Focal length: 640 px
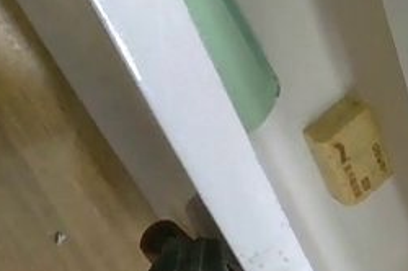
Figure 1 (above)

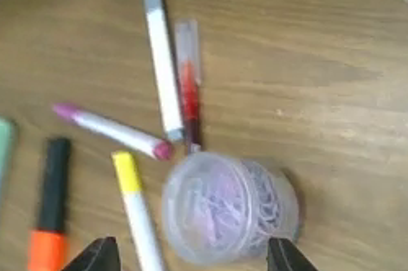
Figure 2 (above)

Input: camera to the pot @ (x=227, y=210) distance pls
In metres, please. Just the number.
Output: 0.329
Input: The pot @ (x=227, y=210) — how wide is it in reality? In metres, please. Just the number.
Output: 0.073
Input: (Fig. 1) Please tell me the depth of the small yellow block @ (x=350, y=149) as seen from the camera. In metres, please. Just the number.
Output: 0.227
